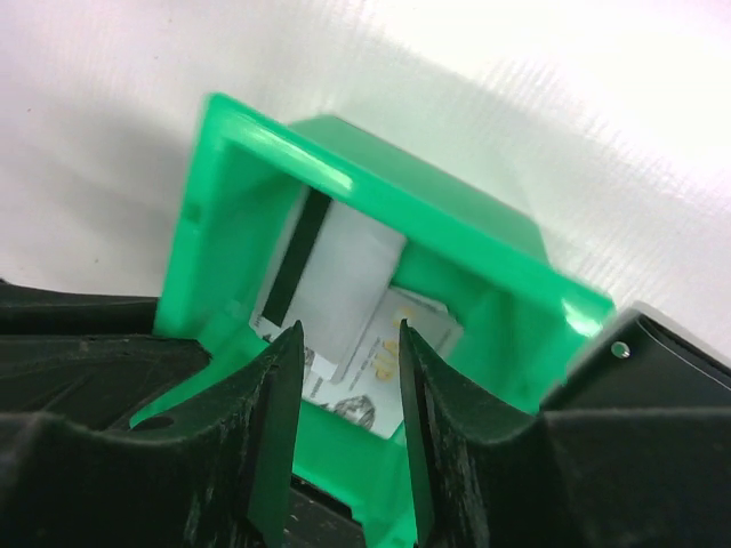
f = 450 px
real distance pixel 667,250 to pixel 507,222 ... 6.8 cm
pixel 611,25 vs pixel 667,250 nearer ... Pixel 611,25
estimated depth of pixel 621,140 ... 16.7 cm
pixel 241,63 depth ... 18.7 cm
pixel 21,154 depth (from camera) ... 23.1 cm
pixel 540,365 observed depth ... 12.7 cm
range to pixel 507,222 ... 17.4 cm
